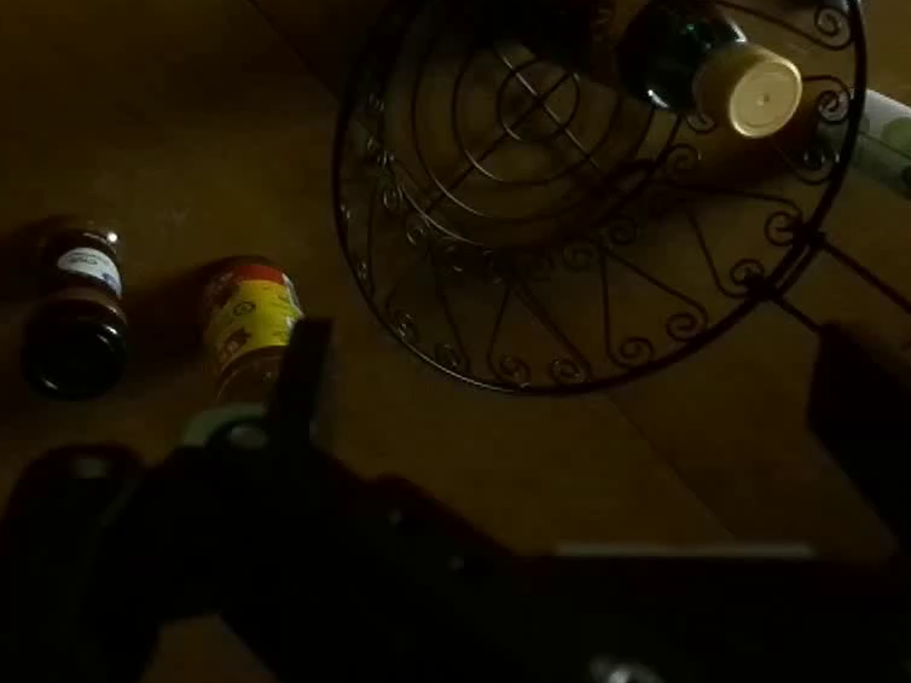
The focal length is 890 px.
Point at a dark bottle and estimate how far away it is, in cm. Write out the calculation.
Position in the image: (76, 330)
Edge pixels: (39, 304), (125, 318)
Size in the image = √((125 − 39)² + (318 − 304)²) = 87 px
Physical size ≈ 4.1 cm
Distance = focal length × physical size ÷ size in the image = 890 × 4.1 ÷ 87 = 41.9 cm
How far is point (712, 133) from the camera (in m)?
0.600
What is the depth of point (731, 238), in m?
0.626
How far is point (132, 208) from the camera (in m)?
0.521
